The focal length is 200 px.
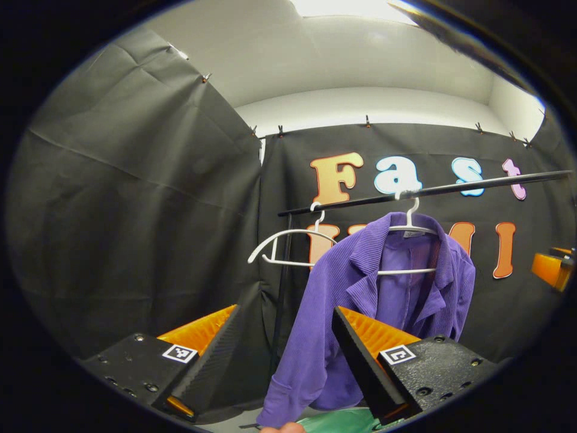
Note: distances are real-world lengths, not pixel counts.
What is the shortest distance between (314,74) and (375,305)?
254.1 cm

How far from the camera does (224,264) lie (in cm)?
80.9

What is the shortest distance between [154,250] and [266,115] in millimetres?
2392

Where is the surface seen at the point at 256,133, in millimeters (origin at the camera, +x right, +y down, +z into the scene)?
(-241, -700, 1302)

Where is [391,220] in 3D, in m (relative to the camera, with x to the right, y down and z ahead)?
(0.199, 0.008, 0.334)

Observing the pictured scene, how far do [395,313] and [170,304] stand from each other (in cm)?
64.2

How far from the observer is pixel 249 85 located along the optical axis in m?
1.973

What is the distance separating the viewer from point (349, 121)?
3.560 feet

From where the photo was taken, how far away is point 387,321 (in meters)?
0.291

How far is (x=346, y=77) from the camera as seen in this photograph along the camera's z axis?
1647 millimetres

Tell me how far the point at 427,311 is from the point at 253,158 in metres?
1.216

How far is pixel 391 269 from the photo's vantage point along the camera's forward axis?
0.328 metres

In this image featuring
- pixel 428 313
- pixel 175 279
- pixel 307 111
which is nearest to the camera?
pixel 428 313

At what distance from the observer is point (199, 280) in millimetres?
640

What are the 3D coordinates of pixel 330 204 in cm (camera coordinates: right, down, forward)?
(11.5, -3.6, 51.0)

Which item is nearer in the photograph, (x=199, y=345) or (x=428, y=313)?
(x=199, y=345)

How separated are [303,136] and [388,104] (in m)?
1.293

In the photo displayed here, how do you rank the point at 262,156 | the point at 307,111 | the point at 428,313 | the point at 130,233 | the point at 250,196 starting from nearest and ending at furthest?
the point at 428,313 < the point at 130,233 < the point at 250,196 < the point at 262,156 < the point at 307,111

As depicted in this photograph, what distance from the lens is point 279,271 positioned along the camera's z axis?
1.027 metres

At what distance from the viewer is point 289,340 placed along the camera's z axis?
10.45 inches

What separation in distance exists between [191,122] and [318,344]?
0.875 meters

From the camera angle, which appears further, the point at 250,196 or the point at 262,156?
the point at 262,156
